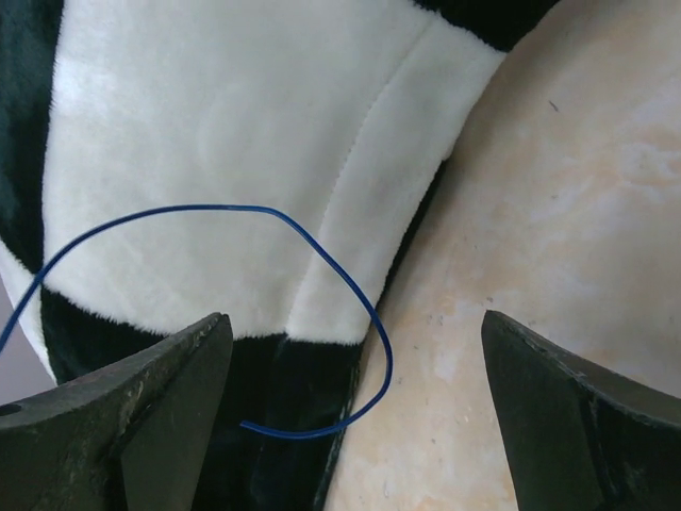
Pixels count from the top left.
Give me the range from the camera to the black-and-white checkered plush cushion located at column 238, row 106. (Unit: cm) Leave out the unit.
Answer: 14.8
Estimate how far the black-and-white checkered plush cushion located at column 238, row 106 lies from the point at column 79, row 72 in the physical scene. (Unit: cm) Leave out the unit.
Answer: 5.1
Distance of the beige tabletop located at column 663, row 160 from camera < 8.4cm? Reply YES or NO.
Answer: NO
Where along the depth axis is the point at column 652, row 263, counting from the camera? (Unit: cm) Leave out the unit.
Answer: 14.7
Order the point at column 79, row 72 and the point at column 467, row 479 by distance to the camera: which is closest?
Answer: point at column 79, row 72
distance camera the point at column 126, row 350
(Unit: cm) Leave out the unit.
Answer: 20.1
